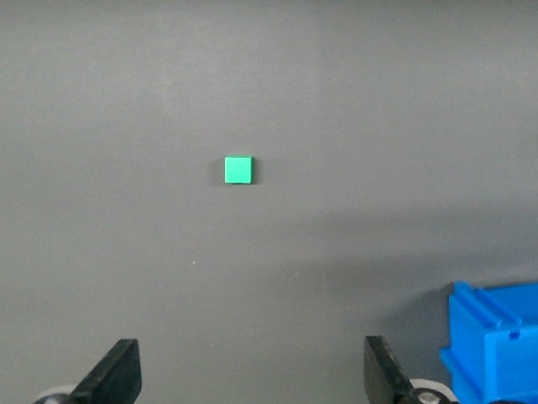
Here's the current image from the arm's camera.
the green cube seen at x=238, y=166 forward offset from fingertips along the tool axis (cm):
37.6
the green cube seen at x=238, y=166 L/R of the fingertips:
left
